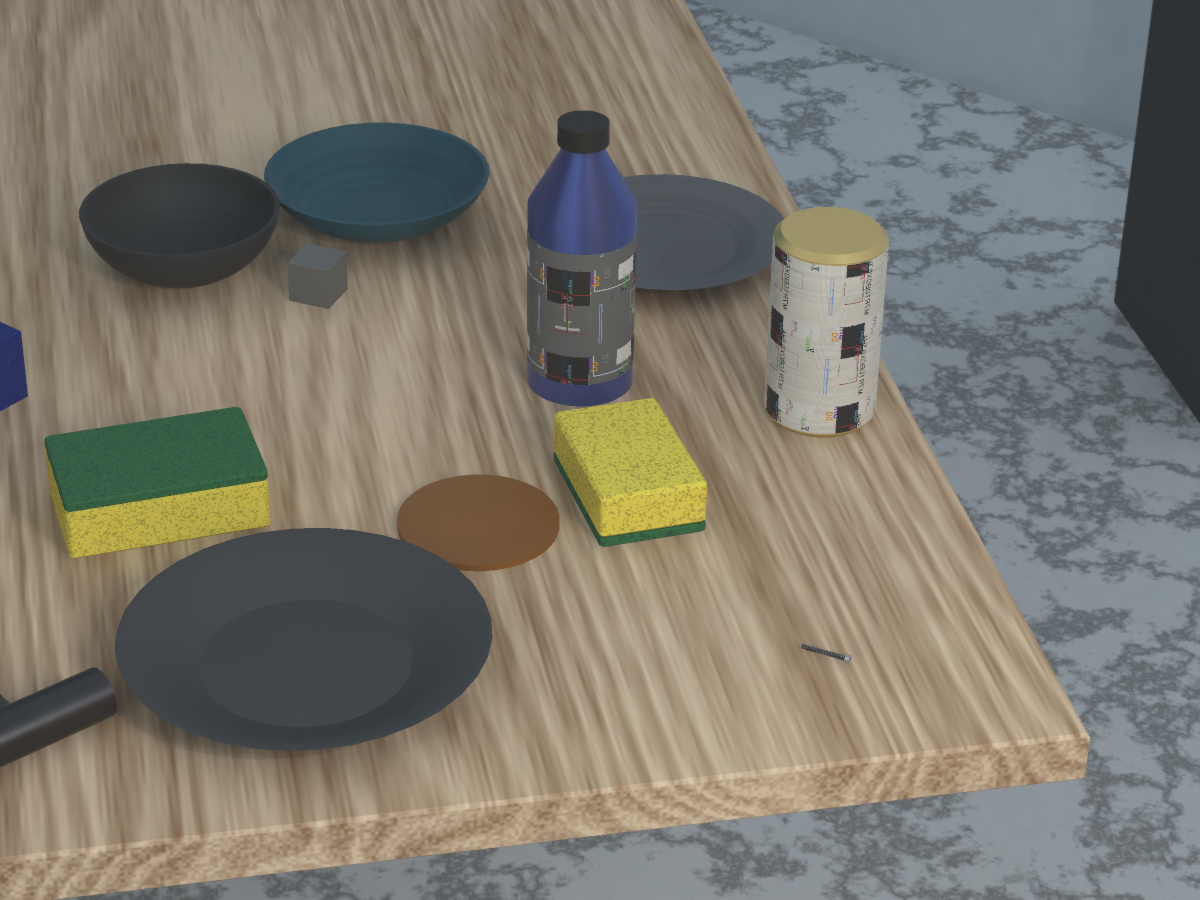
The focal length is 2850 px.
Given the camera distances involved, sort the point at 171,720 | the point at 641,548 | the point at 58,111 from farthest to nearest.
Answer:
the point at 58,111
the point at 641,548
the point at 171,720

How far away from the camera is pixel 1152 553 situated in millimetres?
3240

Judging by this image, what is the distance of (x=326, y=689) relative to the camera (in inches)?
57.12

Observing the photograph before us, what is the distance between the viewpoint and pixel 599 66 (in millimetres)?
2097

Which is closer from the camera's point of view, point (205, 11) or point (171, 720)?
point (171, 720)

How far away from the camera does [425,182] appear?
1.92 m

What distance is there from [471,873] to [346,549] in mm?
1276

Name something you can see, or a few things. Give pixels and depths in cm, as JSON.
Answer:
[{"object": "bolt", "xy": [827, 653], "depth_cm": 148.5}, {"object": "coaster", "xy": [480, 521], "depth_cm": 158.2}]

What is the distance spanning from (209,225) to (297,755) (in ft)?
1.80

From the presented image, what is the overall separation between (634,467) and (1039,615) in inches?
64.30

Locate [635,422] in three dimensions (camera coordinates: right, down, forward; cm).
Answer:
(2.0, -1.6, 161.8)

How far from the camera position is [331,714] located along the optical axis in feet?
4.70

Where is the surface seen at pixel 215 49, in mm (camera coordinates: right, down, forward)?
(-285, -297, 2111)

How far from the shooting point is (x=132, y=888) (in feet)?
4.49

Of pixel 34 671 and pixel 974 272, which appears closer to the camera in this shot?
pixel 34 671

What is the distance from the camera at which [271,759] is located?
4.622 feet

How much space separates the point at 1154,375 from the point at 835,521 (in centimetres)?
206.1

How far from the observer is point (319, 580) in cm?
152.4
